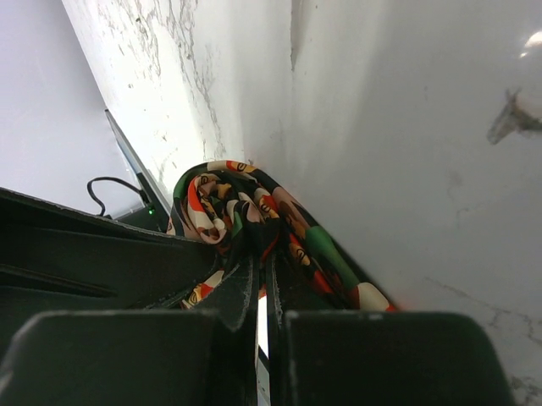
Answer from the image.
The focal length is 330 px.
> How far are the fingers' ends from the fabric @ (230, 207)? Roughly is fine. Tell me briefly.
Around 3 cm, I'd say.
